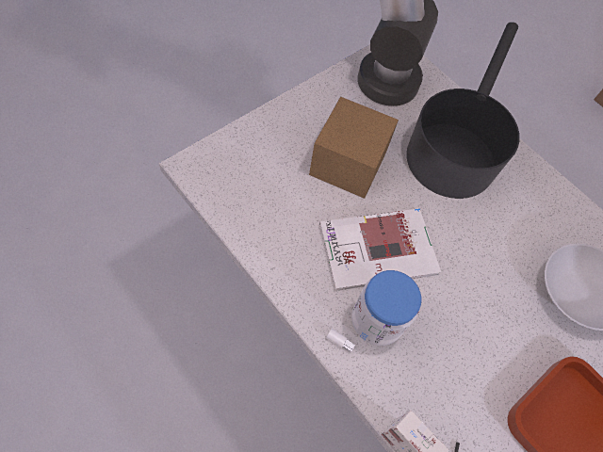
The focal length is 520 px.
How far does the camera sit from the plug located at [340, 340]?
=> 77.5 centimeters
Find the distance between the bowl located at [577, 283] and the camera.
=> 85.8 centimeters
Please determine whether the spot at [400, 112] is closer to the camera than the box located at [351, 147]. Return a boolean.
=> False
